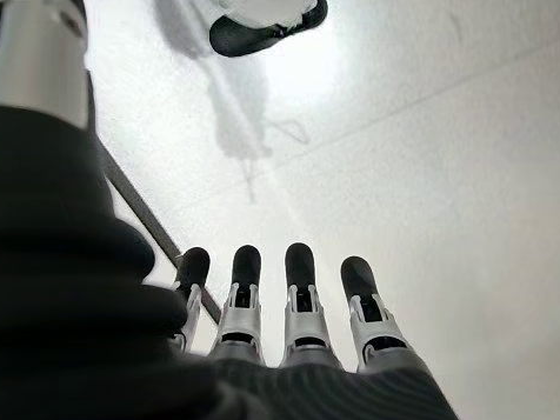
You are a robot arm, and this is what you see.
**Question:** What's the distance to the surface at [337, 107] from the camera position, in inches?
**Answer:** 25.1 inches

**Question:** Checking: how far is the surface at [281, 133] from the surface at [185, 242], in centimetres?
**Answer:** 29.4 centimetres

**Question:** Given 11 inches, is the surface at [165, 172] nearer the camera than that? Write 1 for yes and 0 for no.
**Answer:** 0

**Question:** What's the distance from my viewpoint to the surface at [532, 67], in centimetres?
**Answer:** 63.2 centimetres

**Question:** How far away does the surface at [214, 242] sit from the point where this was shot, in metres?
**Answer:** 0.741 metres

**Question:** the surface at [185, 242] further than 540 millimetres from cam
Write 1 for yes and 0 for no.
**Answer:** 1

